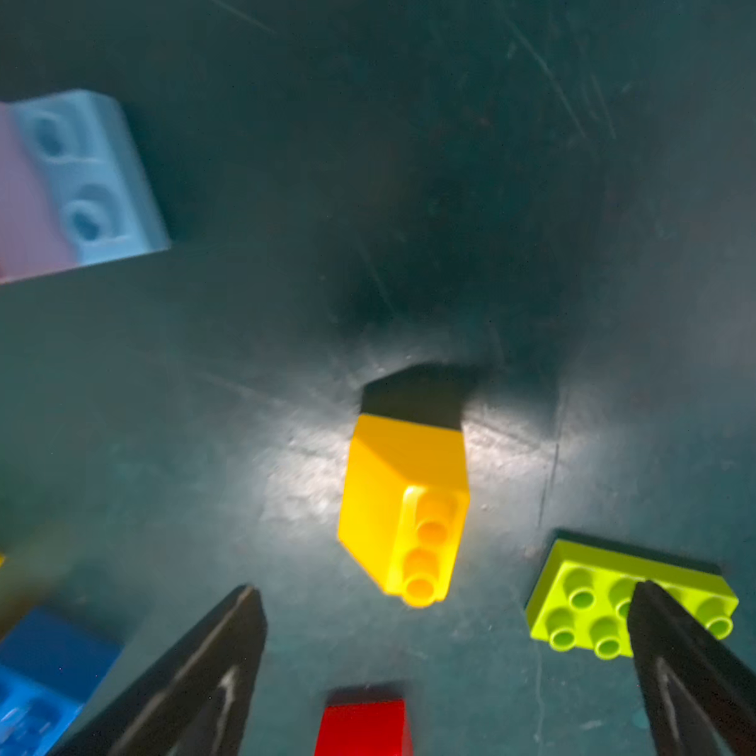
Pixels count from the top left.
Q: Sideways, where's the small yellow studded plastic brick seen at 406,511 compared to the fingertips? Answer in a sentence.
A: Taken left-right from the claw, the small yellow studded plastic brick seen at 406,511 is located 0.7 centimeters to the left.
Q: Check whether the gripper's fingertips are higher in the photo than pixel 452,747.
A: Yes.
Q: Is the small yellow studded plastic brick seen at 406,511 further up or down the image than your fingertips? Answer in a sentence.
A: In the image, the small yellow studded plastic brick seen at 406,511 appears further up.
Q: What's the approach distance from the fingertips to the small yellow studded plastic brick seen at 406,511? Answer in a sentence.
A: Moving straight along its axis, the tool tip reaches the level of the small yellow studded plastic brick seen at 406,511 after 1.1 centimeters.
